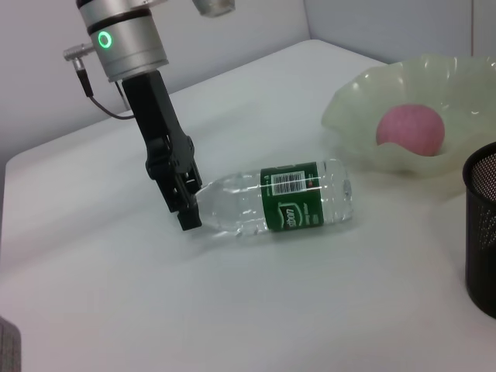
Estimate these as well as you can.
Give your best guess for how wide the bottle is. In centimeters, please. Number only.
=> 5.9
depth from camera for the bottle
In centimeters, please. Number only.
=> 43.2
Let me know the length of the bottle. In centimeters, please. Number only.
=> 14.6
